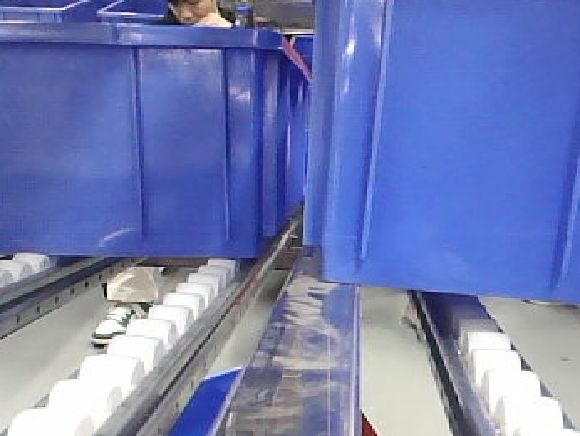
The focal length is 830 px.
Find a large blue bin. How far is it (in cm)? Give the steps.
Position in the image: (108, 140)
Edge pixels: (49, 252), (53, 25)
Apparent span = sqrt((53 - 49)^2 + (252 - 25)^2) = 227 px
Physical span ≈ 16.9 cm
Depth = focal length * physical span / apparent span = 830 * 16.9 / 227 = 61.8 cm
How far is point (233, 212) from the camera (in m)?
0.66
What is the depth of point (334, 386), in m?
0.31
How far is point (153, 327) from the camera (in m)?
0.47
